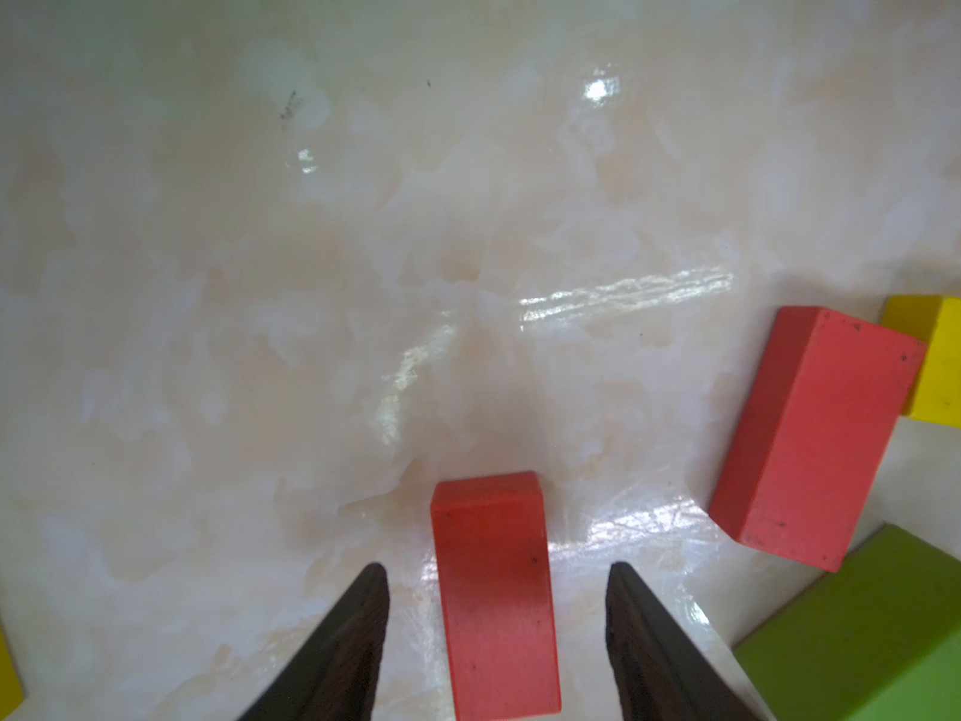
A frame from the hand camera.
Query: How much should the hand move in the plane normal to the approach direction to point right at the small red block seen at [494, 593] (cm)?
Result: left 0.2; down 1.3
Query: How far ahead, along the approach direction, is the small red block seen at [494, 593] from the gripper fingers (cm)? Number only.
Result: 0.6
